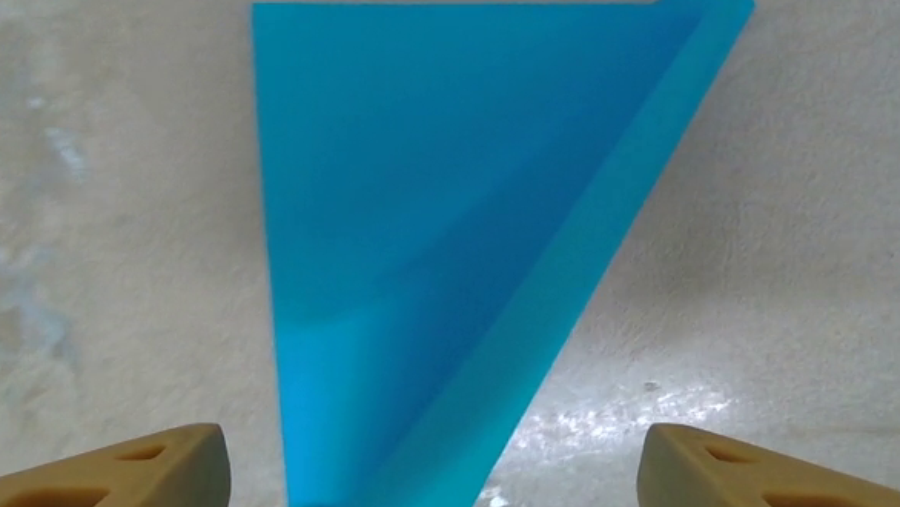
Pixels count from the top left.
Input: If the gripper moves 0.9 in in the direction it points, is it still short of the blue paper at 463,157, or not?
Output: yes
Input: Gripper vs the blue paper in the camera picture: move up or move down to point straight at it? Reply in plain English.
Output: Going by the hand-eye camera, the hand must shift toward the blue paper up.
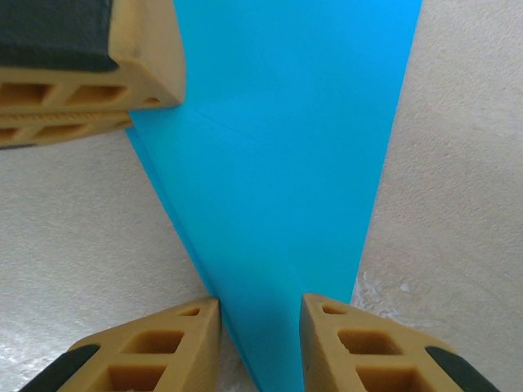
Input: If the gripper moves 3 in in the direction it points, is it still short of the blue paper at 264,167, or not?
Output: no
Input: Gripper vs the blue paper in the camera picture: move up or move down to point straight at it? Reply in plain English.
Output: Going by the hand-eye camera, the hand must shift toward the blue paper up.
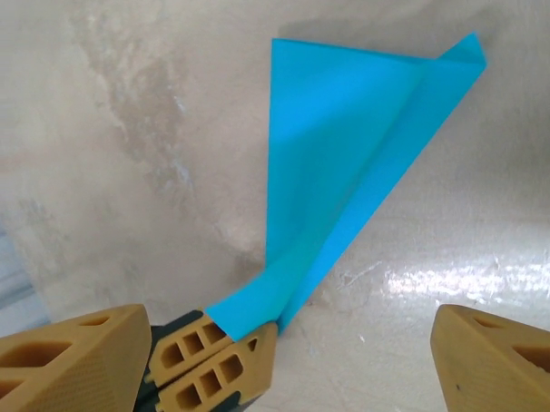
Input: If the gripper moves 4 in in the direction it points, is it still short of the blue paper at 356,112, or not?
Output: no
Input: Gripper vs the blue paper in the camera picture: move up or move down to point straight at it? Reply in plain English.
Output: Going by the hand-eye camera, the hand must shift toward the blue paper up.
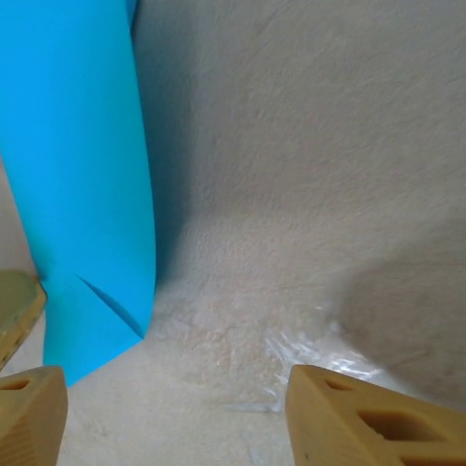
Input: If the gripper moves 2 in in the direction it points, is it still short of the blue paper at 52,60, or not?
Output: yes
Input: Gripper vs the blue paper at 52,60 in the camera picture: move up or move down to point straight at it? Reply in plain English.
Output: Going by the hand-eye camera, the hand must shift toward the blue paper at 52,60 up.
